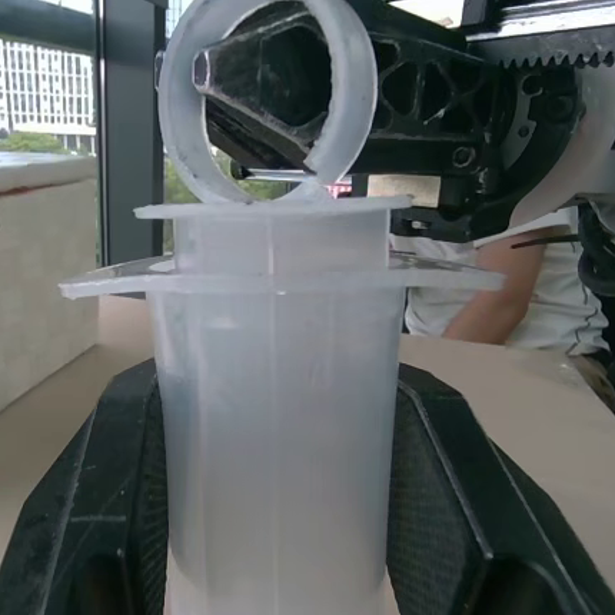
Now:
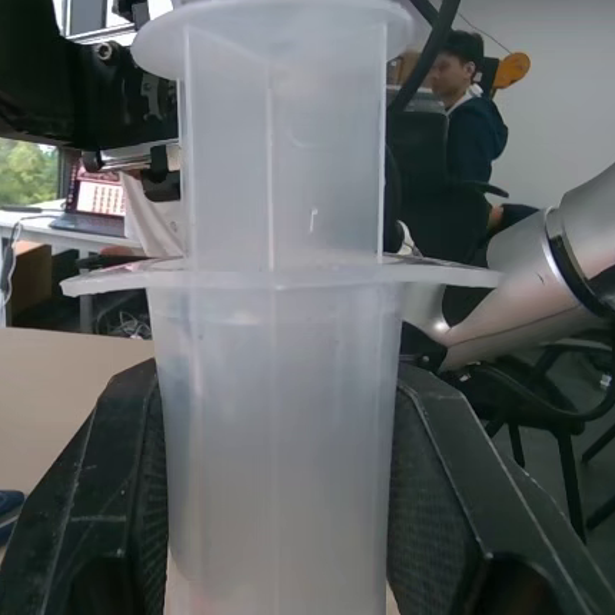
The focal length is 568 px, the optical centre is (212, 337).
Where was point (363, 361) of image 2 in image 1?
moved
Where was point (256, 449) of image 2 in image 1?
moved
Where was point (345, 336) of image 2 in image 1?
moved
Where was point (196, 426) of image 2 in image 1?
moved
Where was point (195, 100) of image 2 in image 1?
moved
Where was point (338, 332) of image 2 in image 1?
moved
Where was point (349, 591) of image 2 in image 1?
moved
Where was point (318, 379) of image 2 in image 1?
moved
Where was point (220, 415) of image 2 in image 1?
moved
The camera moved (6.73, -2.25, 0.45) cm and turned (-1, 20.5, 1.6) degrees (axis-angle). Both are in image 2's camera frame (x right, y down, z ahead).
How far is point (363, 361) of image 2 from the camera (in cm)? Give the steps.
Match in image 1: it moved, so can't triangulate
Depth by eye ≈ 7.2 cm
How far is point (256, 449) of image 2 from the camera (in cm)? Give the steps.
Match in image 1: it moved, so can't triangulate
Depth by eye ≈ 7.5 cm
